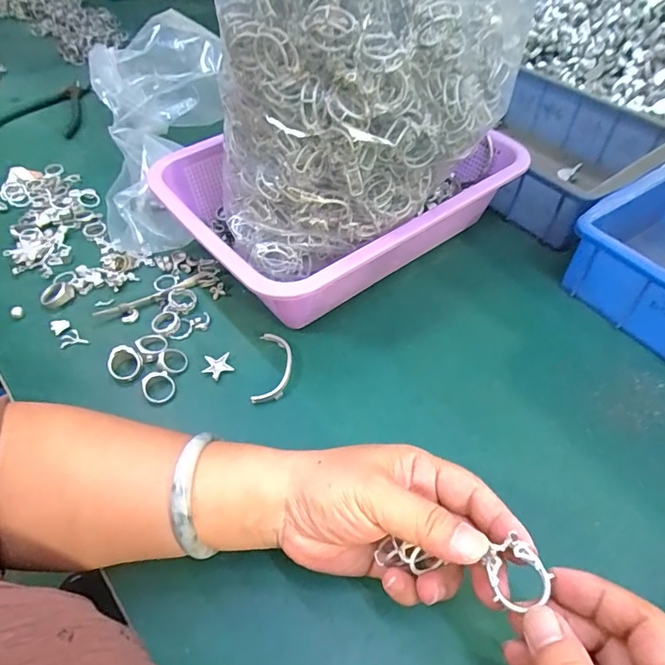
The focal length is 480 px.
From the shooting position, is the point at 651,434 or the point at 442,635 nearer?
the point at 442,635

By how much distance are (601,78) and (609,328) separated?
1.363ft

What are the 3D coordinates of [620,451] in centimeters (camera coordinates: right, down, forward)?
(20.3, 8.4, 33.7)

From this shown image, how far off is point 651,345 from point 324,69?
1.083 feet

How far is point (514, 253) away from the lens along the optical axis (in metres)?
0.475

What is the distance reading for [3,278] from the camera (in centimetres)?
45.3

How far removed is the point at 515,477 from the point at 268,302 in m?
0.211

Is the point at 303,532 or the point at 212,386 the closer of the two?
the point at 303,532

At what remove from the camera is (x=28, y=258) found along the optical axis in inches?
17.80

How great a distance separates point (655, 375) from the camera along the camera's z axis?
376 mm

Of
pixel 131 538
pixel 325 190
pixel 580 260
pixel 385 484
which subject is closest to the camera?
pixel 385 484

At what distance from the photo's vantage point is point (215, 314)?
0.422 m

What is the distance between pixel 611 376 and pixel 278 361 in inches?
10.44

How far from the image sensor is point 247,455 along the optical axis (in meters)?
0.263

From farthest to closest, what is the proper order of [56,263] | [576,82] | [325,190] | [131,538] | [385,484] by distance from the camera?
[576,82]
[56,263]
[325,190]
[131,538]
[385,484]

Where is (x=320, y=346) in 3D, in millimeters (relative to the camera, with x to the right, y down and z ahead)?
(-10, 12, 399)

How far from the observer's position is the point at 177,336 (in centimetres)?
40.3

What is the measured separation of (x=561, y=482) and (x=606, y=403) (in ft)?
0.262

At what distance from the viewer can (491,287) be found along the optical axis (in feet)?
1.460

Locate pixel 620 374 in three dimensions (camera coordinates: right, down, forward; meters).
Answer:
(0.229, 0.033, 0.379)

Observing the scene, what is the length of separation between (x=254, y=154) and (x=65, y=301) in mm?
221

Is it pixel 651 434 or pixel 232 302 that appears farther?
pixel 232 302

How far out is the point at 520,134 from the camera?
2.013 ft
